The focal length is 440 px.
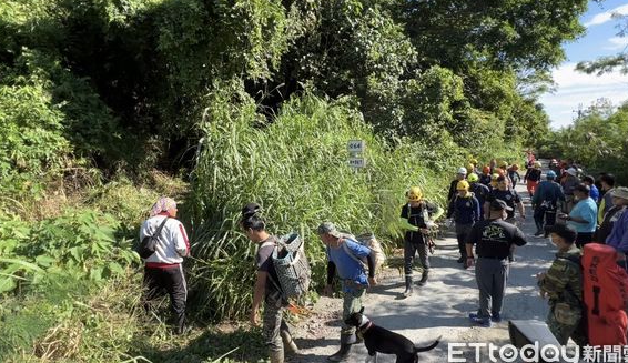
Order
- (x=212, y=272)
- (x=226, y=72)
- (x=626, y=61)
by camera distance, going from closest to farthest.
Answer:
(x=212, y=272) → (x=226, y=72) → (x=626, y=61)

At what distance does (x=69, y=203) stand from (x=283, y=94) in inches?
250

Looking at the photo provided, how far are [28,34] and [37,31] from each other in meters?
0.14

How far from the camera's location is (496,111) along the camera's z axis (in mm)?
21876

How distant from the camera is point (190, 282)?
5.30m

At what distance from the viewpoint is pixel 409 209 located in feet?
20.7

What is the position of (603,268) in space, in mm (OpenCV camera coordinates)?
(2327, 696, 3486)

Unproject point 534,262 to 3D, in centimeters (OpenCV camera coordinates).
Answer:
(394, 145, 776)

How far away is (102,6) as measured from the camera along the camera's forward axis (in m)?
7.14

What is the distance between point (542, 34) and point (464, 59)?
289 cm

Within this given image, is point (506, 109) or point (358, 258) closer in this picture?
point (358, 258)

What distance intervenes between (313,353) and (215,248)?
67.5 inches

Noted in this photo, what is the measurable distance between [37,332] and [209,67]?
5499 mm

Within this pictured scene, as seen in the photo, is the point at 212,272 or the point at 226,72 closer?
the point at 212,272

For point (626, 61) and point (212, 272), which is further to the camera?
point (626, 61)

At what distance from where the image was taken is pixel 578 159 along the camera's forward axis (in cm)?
2598

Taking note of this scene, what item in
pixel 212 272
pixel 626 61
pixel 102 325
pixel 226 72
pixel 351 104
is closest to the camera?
pixel 102 325

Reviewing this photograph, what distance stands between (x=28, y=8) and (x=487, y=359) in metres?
8.60

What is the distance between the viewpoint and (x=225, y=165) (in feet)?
19.5

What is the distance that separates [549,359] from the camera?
81.3 inches

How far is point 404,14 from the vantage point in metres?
16.3

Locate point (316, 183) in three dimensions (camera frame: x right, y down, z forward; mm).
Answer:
(42, 33, 6441)

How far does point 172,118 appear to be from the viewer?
8.22 meters
